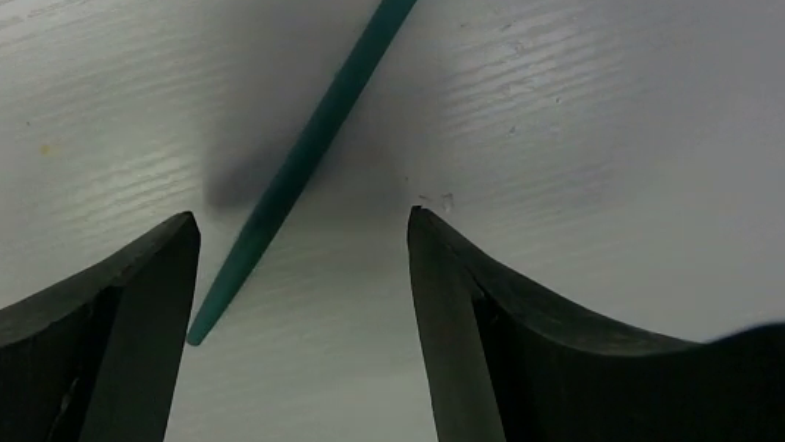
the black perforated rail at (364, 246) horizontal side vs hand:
not in frame
